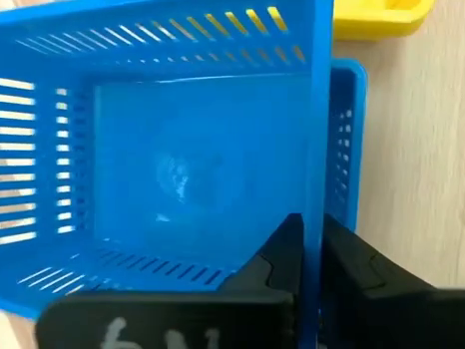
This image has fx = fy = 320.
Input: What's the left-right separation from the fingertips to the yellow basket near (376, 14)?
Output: right by 0.029 metres
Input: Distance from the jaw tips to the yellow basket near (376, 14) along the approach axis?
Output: 0.041 metres
